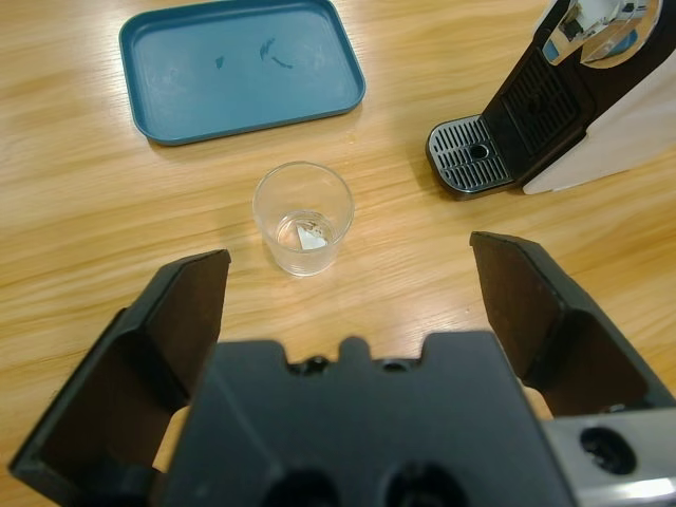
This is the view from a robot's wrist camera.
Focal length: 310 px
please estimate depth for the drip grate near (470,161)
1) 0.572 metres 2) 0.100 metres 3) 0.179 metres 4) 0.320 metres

4)

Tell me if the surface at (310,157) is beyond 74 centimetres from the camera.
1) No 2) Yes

1)

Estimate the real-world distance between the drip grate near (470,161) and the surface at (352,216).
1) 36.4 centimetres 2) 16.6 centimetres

2)

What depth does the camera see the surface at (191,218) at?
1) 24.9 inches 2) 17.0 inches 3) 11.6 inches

3)

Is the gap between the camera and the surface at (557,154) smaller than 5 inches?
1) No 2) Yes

1)

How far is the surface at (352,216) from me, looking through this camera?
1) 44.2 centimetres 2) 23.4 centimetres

2)

